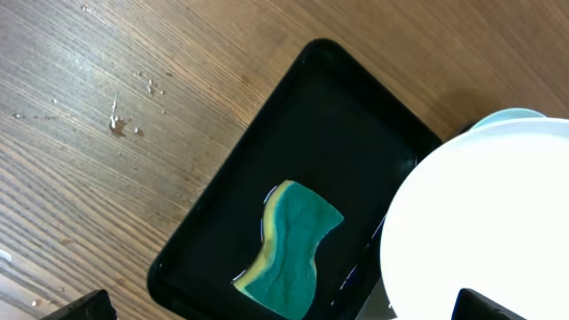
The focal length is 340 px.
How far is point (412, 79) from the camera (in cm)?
37.6
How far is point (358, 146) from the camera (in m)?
0.357
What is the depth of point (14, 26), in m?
0.265
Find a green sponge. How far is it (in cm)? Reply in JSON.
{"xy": [289, 251], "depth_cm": 32.4}
